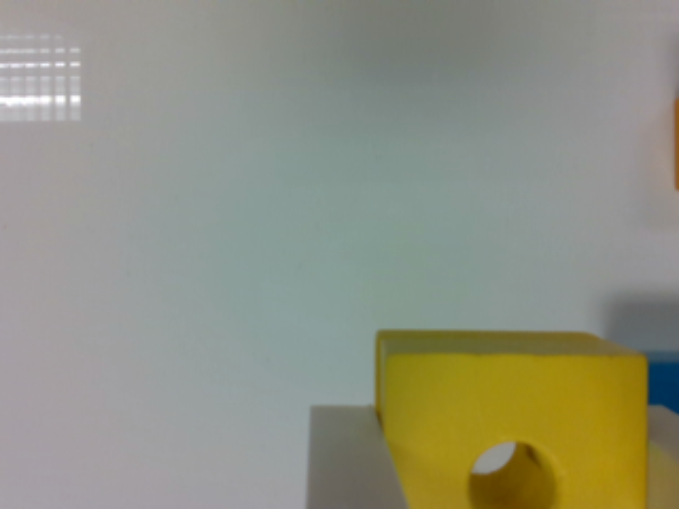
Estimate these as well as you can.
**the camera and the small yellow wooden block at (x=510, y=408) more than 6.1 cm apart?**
yes

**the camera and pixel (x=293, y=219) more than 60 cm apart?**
no

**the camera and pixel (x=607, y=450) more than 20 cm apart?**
no

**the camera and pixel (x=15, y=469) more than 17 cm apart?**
yes

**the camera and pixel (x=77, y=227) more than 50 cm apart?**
no

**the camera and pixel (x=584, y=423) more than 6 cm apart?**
yes

